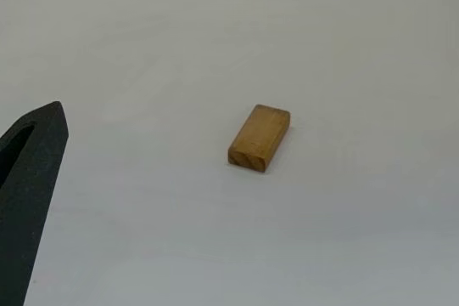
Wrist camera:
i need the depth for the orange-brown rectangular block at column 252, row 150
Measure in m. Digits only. 0.368
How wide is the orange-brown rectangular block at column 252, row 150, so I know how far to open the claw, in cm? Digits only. 2.9
